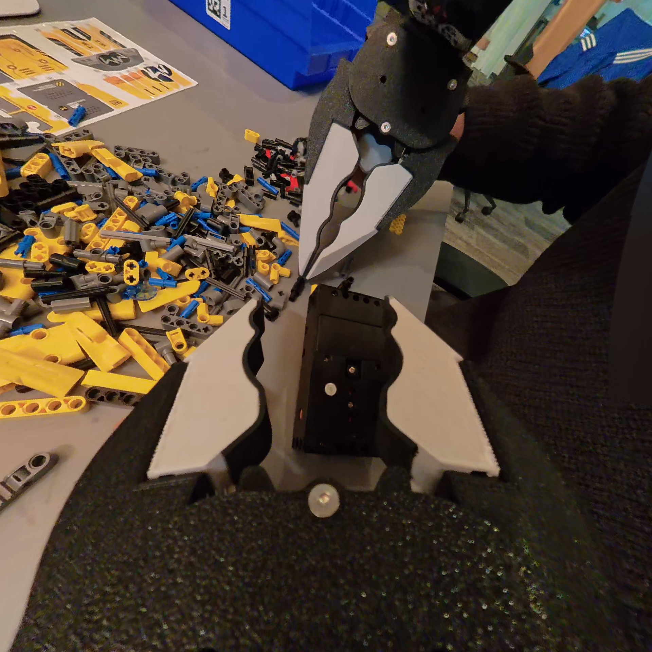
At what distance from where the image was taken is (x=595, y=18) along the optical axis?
331.8 centimetres

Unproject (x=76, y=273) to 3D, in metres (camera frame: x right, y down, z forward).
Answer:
(-0.151, -0.032, 0.166)

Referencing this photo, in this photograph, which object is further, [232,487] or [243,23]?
[243,23]

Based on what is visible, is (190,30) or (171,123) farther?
(190,30)

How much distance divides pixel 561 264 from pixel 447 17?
0.609 feet

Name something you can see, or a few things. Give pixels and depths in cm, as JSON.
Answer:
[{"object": "blue bin", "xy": [282, 35], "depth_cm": 35.4}, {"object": "pin", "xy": [299, 285], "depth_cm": 22.3}, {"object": "black box-shaped block", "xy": [344, 370], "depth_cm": 17.0}, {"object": "printed sheet", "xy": [70, 70], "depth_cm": 25.5}, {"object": "grey table", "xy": [218, 115], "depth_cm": 30.5}]

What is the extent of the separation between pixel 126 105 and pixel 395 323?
336 mm

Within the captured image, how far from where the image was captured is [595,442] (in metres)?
0.14

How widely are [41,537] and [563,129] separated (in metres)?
0.46

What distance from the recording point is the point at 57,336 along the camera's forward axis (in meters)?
0.14

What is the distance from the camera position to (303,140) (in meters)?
0.33

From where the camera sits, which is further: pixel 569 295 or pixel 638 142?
pixel 638 142

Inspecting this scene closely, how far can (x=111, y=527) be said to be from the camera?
0.05 meters

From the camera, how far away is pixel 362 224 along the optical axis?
194 millimetres

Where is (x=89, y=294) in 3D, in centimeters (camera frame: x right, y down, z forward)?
(-13.3, -1.8, 15.4)

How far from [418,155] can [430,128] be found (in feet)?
0.05

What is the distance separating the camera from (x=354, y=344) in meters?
0.18

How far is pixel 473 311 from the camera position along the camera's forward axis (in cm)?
27.9
